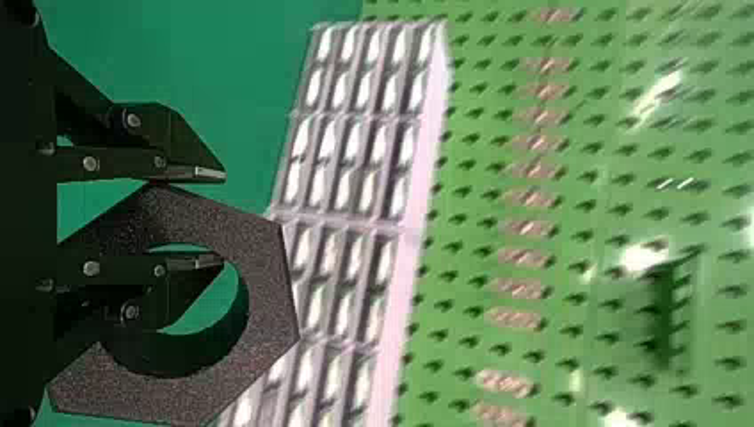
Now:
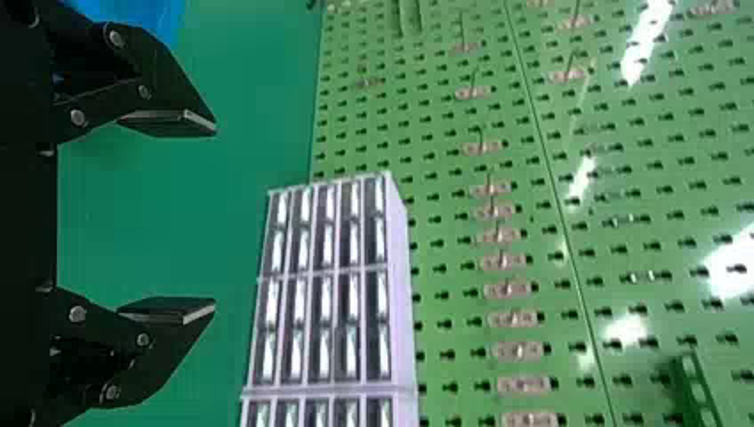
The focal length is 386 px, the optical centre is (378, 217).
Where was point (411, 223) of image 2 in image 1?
[454, 87]
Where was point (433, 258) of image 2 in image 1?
[466, 127]
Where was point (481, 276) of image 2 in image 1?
[509, 153]
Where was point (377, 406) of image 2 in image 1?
[384, 240]
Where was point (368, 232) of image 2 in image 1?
[407, 82]
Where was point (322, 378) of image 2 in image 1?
[339, 209]
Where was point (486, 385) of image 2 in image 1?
[487, 250]
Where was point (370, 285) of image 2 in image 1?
[398, 135]
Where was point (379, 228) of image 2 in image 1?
[419, 79]
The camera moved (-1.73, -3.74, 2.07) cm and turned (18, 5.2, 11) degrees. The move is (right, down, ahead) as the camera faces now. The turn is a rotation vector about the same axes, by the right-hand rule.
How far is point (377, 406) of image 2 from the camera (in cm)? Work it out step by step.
Same point in image 1: (384, 240)
Lens distortion: small
Without the rotation = (384, 240) rotated by (-18, -5.2, -11) degrees = (365, 370)
Disparity in y = 370 - 406 = -36 px
Pixels from centre = 370 - 217 = 153 px
Depth = (focal length * move down - pixels from centre * move ahead) / disparity = (386 * (-3.74) - 153 * 2.07) / (-36) = (-1443.64 - 316.71) / (-36) = -1760.35 / (-36) = 48.9 cm
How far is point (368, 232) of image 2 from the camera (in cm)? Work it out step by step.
Same point in image 1: (407, 82)
Lens distortion: small
Without the rotation = (407, 82) rotated by (-18, -5.2, -11) degrees = (358, 208)
Disparity in y = 208 - 232 = -24 px
Pixels from centre = 208 - 217 = -9 px
Depth = (focal length * move down - pixels from centre * move ahead) / disparity = (386 * (-3.74) - (-9) * 2.07) / (-24) = (-1443.64 - (-18.63)) / (-24) = -1425.01 / (-24) = 59.4 cm
